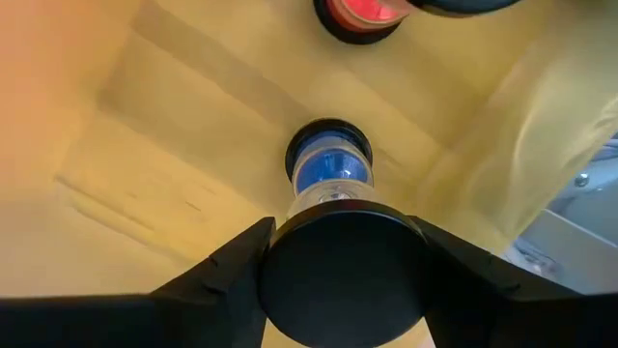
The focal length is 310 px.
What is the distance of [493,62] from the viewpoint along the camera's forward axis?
0.549ft

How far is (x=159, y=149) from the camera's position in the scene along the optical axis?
16.5 cm

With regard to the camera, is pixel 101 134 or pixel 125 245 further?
pixel 125 245

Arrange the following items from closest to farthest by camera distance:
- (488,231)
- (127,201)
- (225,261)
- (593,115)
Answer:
1. (225,261)
2. (593,115)
3. (488,231)
4. (127,201)

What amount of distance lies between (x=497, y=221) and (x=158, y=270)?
188 millimetres

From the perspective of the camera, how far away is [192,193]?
0.174 metres

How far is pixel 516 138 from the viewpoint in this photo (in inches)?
6.00

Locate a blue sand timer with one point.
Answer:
(329,179)

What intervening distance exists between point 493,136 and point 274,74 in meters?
0.121

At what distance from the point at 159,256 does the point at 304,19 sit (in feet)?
0.510

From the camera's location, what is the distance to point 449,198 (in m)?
0.177

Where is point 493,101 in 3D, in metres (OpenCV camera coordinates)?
(0.100, -0.040, 0.172)

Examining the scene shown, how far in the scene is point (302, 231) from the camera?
0.072m

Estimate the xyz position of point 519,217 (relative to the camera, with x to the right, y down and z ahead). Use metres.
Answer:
(0.089, 0.019, 0.136)

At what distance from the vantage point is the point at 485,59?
0.166 meters

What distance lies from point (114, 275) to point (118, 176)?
0.064 meters

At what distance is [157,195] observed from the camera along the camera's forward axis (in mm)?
173

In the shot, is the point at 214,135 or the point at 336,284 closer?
the point at 336,284
